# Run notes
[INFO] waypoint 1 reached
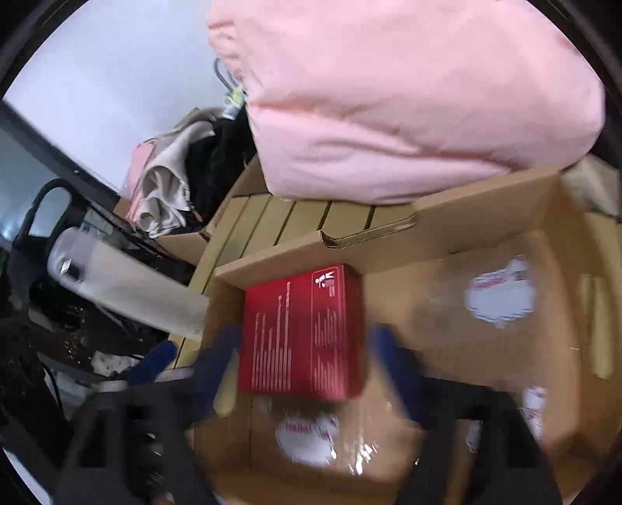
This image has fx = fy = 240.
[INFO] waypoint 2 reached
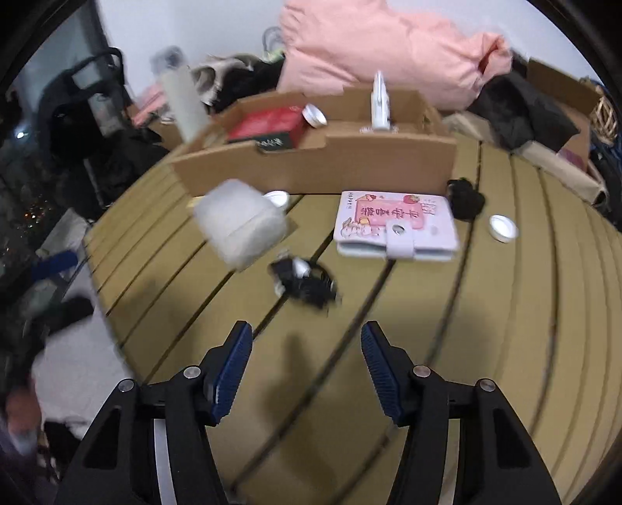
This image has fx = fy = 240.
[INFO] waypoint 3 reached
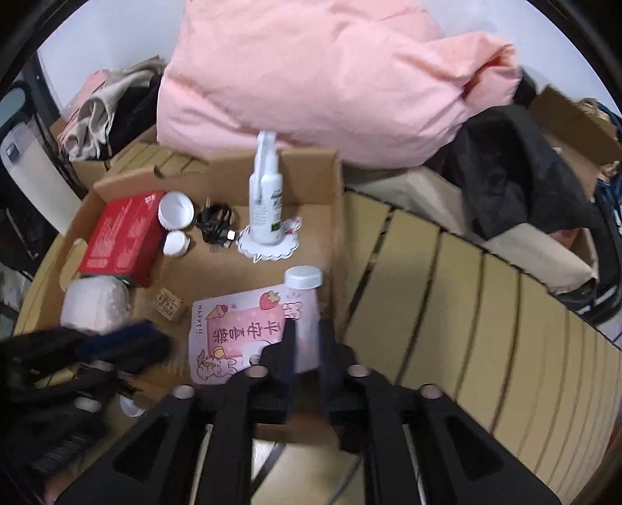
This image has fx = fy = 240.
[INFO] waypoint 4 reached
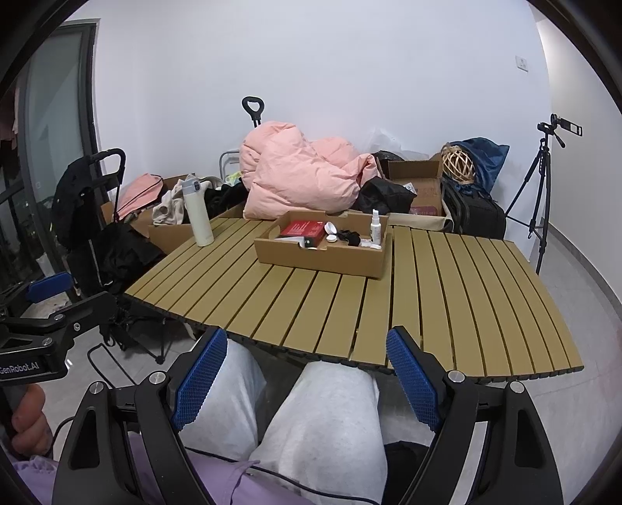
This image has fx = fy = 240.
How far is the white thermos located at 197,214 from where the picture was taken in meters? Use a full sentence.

In camera coordinates, the white thermos located at 197,214 has a depth of 0.669 meters.

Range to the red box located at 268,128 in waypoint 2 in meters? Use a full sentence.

Along the camera's viewing axis, the red box located at 268,128 in waypoint 2 is 0.291 meters out.

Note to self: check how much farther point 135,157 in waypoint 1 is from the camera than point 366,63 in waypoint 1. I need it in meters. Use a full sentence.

From the camera, point 135,157 in waypoint 1 is more distant than point 366,63 in waypoint 1 by 0.767 meters.

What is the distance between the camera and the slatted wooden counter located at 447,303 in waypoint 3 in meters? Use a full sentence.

In camera coordinates, the slatted wooden counter located at 447,303 in waypoint 3 has a depth of 0.186 meters.

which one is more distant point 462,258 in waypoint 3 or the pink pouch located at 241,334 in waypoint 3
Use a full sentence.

Measured from the camera, the farther of point 462,258 in waypoint 3 and the pink pouch located at 241,334 in waypoint 3 is point 462,258 in waypoint 3.

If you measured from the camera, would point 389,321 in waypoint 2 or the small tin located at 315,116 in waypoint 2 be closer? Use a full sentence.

In the depth comparison of point 389,321 in waypoint 2 and the small tin located at 315,116 in waypoint 2, the closer one is point 389,321 in waypoint 2.

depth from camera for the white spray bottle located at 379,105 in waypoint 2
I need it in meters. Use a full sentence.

From where the picture was taken, the white spray bottle located at 379,105 in waypoint 2 is about 0.276 meters away.

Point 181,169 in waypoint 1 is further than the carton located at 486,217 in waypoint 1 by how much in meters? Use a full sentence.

The offset in depth of point 181,169 in waypoint 1 relative to the carton located at 486,217 in waypoint 1 is 0.261 meters.

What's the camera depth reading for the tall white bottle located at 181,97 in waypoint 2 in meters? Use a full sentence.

The camera is separated from the tall white bottle located at 181,97 in waypoint 2 by 0.296 meters.

